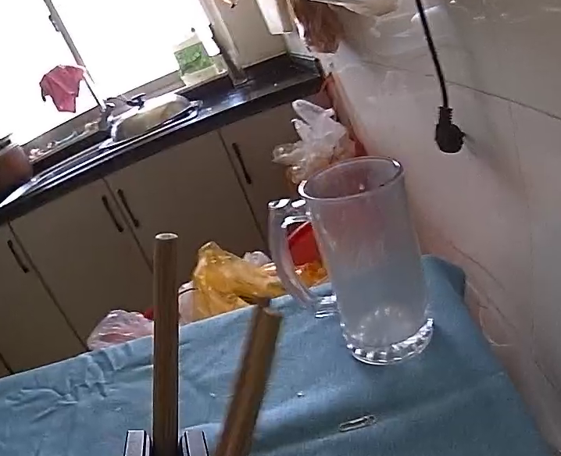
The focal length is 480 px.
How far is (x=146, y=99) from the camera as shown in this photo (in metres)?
1.573

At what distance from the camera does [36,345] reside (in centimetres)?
153.9

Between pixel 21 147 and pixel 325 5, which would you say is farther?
pixel 21 147

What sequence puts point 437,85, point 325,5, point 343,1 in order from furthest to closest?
1. point 325,5
2. point 437,85
3. point 343,1

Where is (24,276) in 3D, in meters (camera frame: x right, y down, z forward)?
(-0.846, 0.142, 1.431)

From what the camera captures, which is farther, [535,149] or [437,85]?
[437,85]

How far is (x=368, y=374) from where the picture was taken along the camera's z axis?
0.370 meters

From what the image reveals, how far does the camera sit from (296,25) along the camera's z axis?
911 millimetres

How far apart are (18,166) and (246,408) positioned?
186.7 cm

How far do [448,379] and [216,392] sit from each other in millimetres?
201

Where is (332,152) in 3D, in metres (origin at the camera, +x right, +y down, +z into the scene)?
(0.129, -0.181, 1.143)

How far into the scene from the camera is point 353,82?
3.236 feet

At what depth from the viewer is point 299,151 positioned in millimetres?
1184

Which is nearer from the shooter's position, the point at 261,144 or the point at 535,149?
the point at 535,149

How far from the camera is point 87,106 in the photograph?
70.02 inches

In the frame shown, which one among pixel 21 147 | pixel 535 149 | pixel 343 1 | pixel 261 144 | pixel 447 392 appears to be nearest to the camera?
pixel 447 392

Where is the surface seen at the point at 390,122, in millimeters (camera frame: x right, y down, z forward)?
(206, -195, 851)

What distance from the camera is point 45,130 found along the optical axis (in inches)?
73.30

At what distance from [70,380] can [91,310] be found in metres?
1.107

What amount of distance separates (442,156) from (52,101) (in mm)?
1420

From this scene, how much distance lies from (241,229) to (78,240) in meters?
0.513

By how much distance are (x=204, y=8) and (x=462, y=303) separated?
62.36 inches

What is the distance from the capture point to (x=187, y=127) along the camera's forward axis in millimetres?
1330
